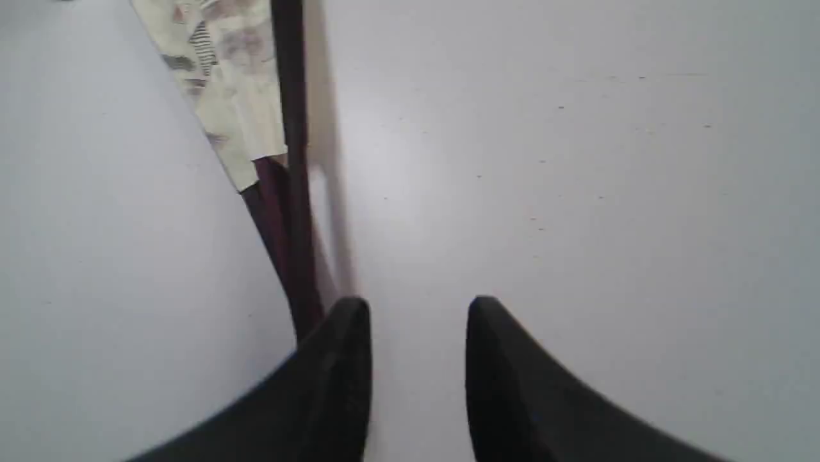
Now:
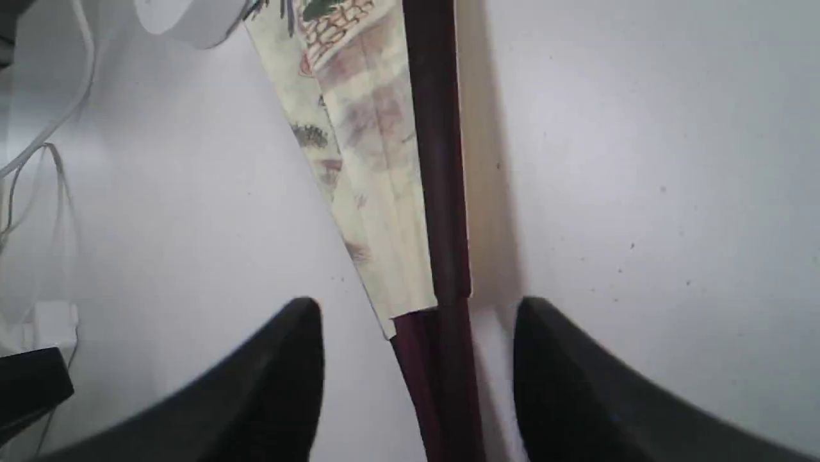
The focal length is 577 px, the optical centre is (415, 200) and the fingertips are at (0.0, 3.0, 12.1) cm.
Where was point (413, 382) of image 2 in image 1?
[265, 209]
